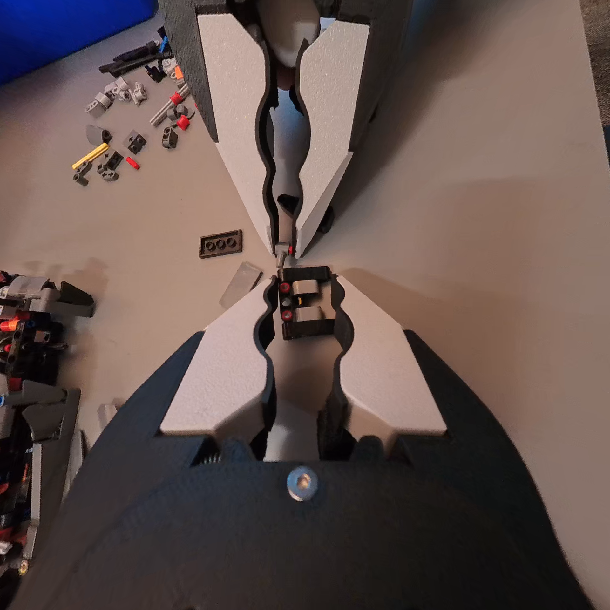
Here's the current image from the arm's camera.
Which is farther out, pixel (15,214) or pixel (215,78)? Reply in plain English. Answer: The farther one is pixel (15,214).
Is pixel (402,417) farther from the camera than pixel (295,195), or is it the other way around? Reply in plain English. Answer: Pixel (295,195), by depth.
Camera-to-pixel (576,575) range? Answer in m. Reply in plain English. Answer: About 0.102 metres.
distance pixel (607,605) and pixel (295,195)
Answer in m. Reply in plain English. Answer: 0.238 metres or so.
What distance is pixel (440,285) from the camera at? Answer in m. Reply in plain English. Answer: The depth is 0.138 metres.
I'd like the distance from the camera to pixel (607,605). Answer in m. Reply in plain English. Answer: I'd estimate 0.098 metres.
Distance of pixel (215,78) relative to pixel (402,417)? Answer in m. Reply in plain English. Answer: My estimate is 0.142 metres.
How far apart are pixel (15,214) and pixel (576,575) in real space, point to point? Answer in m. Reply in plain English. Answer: roughly 0.459 metres
